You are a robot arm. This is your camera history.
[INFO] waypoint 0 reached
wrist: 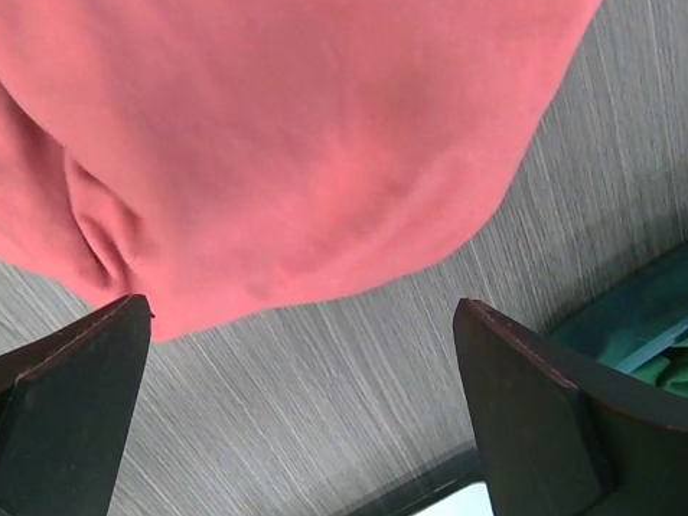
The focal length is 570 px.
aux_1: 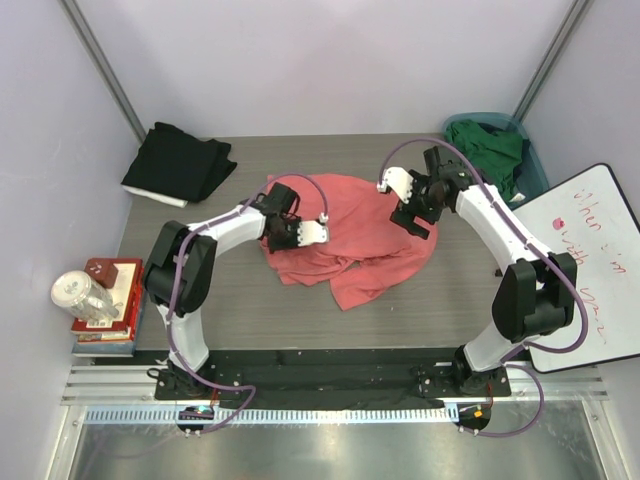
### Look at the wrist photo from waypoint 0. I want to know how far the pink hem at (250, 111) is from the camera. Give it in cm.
22.6 centimetres

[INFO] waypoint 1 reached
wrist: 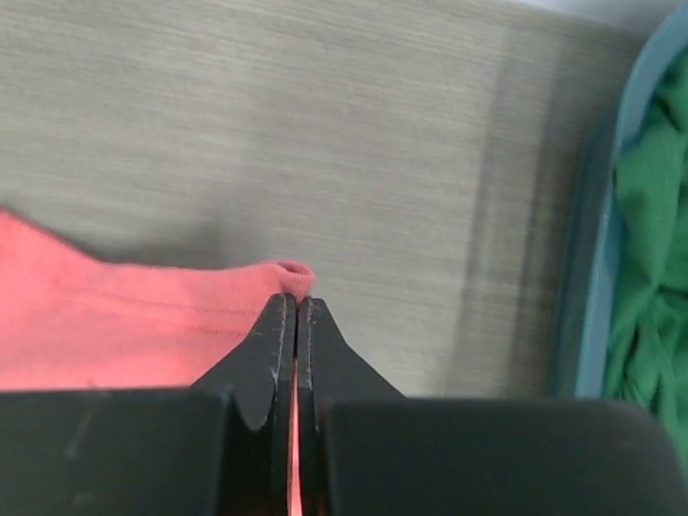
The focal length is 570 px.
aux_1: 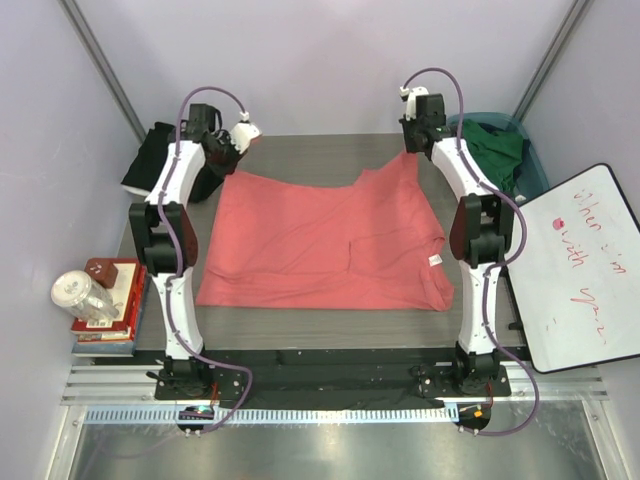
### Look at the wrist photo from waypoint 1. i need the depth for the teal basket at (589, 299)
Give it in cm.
22.1 centimetres

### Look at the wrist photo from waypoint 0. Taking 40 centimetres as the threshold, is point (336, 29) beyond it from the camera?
No

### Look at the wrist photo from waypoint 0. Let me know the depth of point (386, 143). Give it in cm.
23.9 centimetres

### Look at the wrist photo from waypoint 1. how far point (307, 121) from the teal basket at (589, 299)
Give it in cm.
14.6 centimetres

